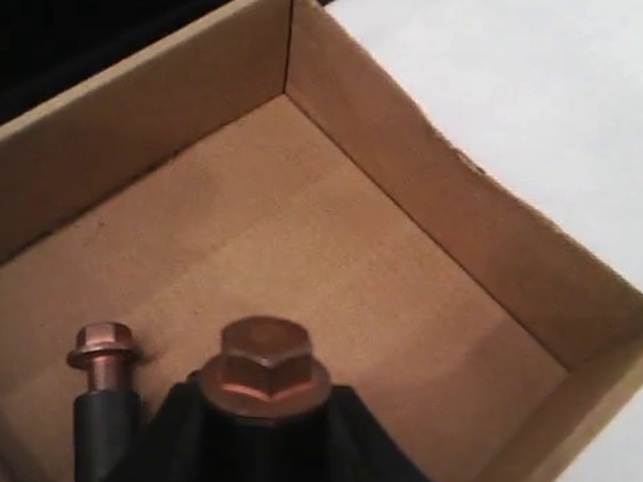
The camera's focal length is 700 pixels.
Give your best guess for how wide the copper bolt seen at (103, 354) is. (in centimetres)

About 1.8 cm

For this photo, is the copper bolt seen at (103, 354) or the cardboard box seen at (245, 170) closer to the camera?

The copper bolt

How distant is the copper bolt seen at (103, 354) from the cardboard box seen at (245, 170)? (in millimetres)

About 77 mm

